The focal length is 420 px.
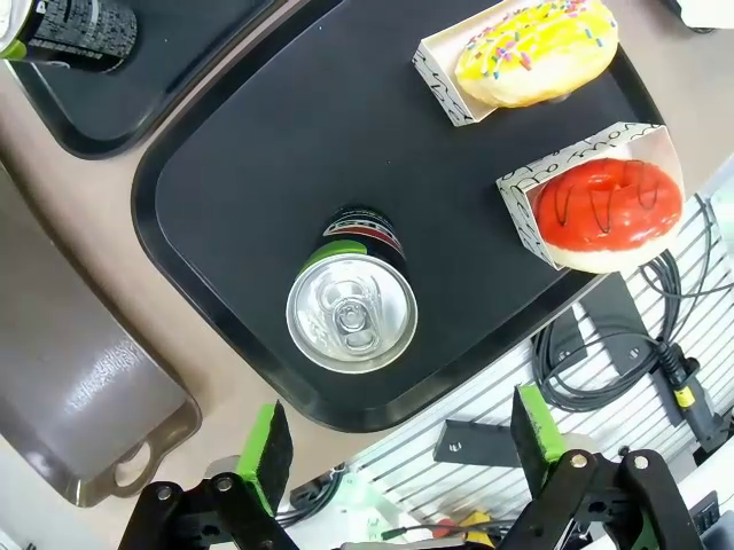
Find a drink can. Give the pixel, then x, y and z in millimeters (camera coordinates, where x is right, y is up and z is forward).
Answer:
(352, 307), at (-2, -9, 151)

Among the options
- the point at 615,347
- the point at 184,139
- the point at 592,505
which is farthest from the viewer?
the point at 615,347

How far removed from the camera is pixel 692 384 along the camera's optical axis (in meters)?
0.379

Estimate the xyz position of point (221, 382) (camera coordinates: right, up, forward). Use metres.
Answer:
(-0.097, -0.070, 0.280)

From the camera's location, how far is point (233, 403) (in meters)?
0.287

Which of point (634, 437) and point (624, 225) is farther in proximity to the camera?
point (634, 437)

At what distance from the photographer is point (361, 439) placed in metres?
0.300

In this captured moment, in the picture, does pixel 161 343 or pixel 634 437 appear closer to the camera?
pixel 161 343

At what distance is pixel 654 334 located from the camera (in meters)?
0.371

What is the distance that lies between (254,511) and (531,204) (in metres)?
0.195

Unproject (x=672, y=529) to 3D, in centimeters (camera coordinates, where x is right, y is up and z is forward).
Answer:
(6.6, -5.2, 5.8)

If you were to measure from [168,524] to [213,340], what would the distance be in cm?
19.5

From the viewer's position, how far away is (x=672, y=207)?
0.570 feet

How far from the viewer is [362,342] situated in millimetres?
156

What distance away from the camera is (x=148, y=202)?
0.231 m

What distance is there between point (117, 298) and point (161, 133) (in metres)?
0.116

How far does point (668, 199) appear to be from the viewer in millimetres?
174

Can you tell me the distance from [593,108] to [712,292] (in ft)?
1.093
